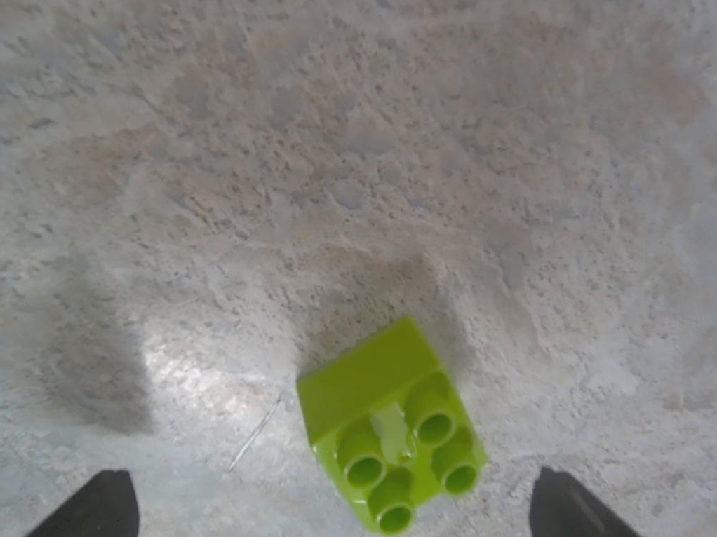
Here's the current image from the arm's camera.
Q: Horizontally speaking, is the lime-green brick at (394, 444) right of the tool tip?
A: Yes.
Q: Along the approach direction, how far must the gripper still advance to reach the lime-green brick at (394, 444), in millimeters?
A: I'd say 5 millimeters.
